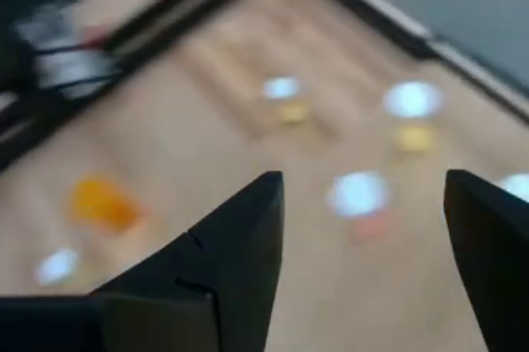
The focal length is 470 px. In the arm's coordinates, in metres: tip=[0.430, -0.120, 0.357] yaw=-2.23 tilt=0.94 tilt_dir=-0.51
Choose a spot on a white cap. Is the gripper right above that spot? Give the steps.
White cap: pixel (412, 97)
Going straight down, the gripper lands at: (416, 330)
Error right in the image ≈ 0.011 m
Error up in the image ≈ 0.128 m
Image right, in the arm's axes = (cos(yaw), sin(yaw)) = (cos(-2.23), sin(-2.23)) = (-0.612, -0.790)
Image up, in the arm's axes = (-sin(yaw), cos(yaw)) = (0.790, -0.612)
Move = error right × image right + error up × image up = 0.011 × (-0.612, -0.790) + 0.128 × (0.790, -0.612) = (0.094, -0.087) m
New position = tip + move = (0.430, -0.120) + (0.094, -0.087) = (0.524, -0.207) m
Length of the move = √(0.094² + (-0.087)²) = 0.128 m
Lined up (within 0.02 m)? 0.128 ≥ 0.02, so no
